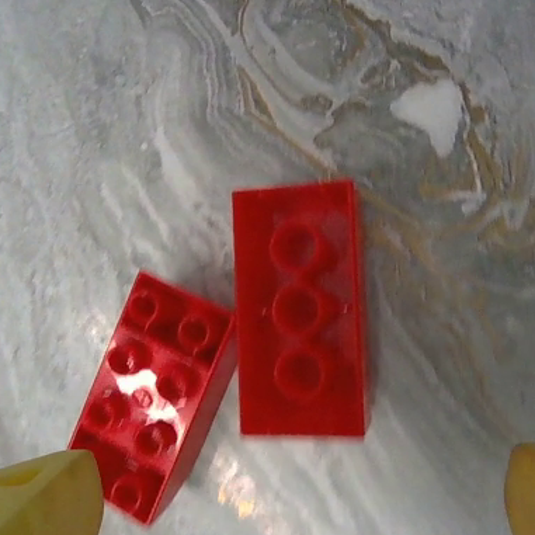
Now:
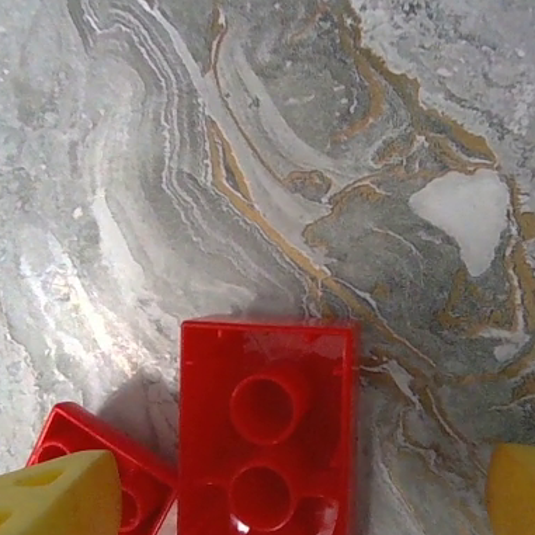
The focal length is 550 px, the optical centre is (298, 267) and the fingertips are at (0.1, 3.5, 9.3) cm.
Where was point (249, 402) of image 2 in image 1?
[283, 244]
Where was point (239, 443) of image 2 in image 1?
[278, 276]
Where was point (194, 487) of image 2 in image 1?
[247, 311]
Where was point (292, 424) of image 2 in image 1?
[317, 256]
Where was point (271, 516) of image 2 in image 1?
[305, 324]
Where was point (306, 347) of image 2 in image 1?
[322, 200]
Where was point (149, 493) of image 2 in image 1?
[215, 325]
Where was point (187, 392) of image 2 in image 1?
[239, 244]
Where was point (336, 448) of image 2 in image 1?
[348, 273]
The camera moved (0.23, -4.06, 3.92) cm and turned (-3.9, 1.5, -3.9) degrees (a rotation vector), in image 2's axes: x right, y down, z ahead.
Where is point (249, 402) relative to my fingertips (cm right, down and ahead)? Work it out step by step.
Same point in image 1: (283, 244)
Lens distortion: small
Corrected for the turn = (283, 244) rotated by (3.9, -1.5, 3.9) degrees = (271, 205)
Shift in y = 205 - 402 = -197 px
Pixels from centre = 205 - 267 = -62 px
Depth = (focal length * move down - pixels from centre * move ahead) / shift = (550 * (-4.06) - (-62) * 3.92) / (-197) = (-2233 - (-243.04)) / (-197) = -1989.96 / (-197) = 10.1 cm
Right of the camera = (x - centre x) * depth / focal length = (249 - 298) * 10.1 / 550 = -0.9 cm
Down from the camera = (y - centre y) * depth / focal length = (402 - 267) * 10.1 / 550 = 2.5 cm
Offset = (right, down, depth) - fingertips = (-0.9, 2.5, 10.1) - (0.1, 3.5, 9.3) = (-1.0, -1.0, 0.8) cm
Between the fingers? maybe
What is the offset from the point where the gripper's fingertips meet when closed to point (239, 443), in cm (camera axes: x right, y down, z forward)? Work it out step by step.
Same point in image 1: (278, 276)
Lens distortion: small
Corrected for the turn = (278, 276) rotated by (3.9, -1.5, 3.9) degrees = (264, 237)
Shift in y = 237 - 443 = -206 px
Pixels from centre = 237 - 267 = -30 px
Depth = (focal length * move down - pixels from centre * move ahead) / shift = (550 * (-4.06) - (-30) * 3.92) / (-206) = (-2233 - (-117.6)) / (-206) = -2115.4 / (-206) = 10.3 cm
Right of the camera = (x - centre x) * depth / focal length = (239 - 298) * 10.3 / 550 = -1.1 cm
Down from the camera = (y - centre y) * depth / focal length = (443 - 267) * 10.3 / 550 = 3.3 cm
Offset = (right, down, depth) - fingertips = (-1.1, 3.3, 10.3) - (0.1, 3.5, 9.3) = (-1.2, -0.2, 1.0) cm
Between the fingers? maybe
